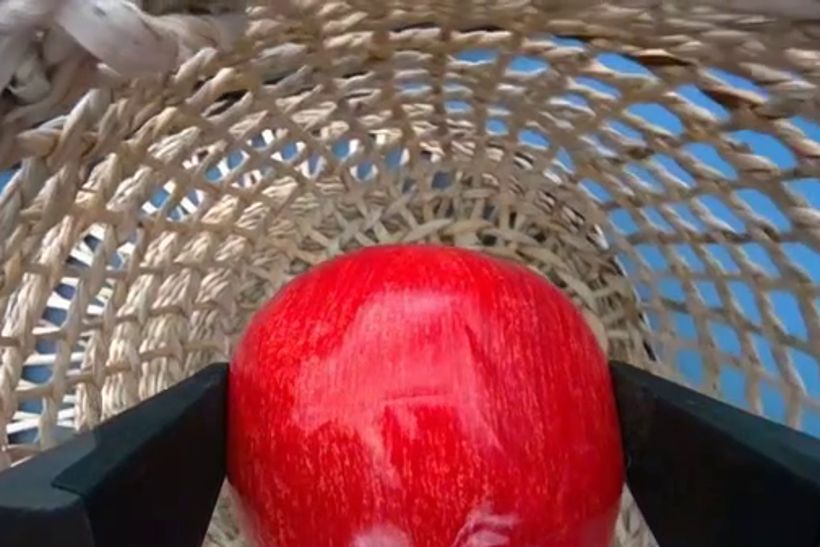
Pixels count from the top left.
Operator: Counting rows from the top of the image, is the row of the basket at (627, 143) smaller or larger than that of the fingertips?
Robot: Smaller
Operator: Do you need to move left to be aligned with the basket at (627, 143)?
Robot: No
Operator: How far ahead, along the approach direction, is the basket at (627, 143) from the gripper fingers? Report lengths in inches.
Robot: 5.6 in
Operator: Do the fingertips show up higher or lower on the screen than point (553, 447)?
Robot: Higher
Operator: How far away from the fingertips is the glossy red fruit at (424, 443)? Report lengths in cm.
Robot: 3.2 cm
